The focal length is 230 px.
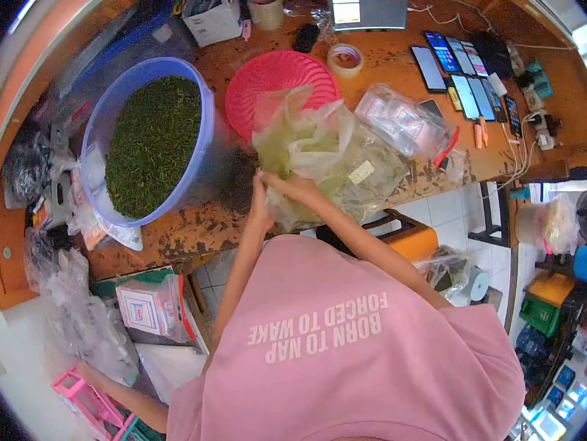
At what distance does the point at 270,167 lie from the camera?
39.9 centimetres

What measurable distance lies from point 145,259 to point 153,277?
0.067m

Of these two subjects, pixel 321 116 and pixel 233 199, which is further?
pixel 233 199

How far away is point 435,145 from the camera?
483mm

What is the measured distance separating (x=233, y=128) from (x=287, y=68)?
0.213 m

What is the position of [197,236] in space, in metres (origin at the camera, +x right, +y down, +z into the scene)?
(-0.243, 0.041, 0.538)

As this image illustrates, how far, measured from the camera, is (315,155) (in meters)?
0.401

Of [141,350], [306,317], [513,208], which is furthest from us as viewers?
[513,208]

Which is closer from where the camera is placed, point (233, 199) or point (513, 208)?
point (233, 199)

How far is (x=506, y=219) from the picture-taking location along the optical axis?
88.4cm

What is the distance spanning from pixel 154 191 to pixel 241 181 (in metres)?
0.247

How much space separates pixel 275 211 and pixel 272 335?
9.86 inches

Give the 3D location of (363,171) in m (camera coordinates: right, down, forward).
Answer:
(0.164, -0.115, 0.510)

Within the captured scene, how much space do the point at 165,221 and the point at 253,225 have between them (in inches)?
11.82

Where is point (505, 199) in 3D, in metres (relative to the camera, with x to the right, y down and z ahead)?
(1.214, -0.117, 0.865)

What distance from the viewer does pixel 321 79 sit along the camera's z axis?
495 millimetres

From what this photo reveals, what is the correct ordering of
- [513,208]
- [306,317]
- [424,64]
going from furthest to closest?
1. [513,208]
2. [424,64]
3. [306,317]

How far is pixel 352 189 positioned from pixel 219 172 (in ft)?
1.048

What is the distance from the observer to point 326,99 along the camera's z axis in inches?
19.59

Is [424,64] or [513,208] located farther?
[513,208]

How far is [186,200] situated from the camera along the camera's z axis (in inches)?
20.69

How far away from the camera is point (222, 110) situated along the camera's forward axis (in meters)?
0.505

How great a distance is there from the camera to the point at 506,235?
915 millimetres
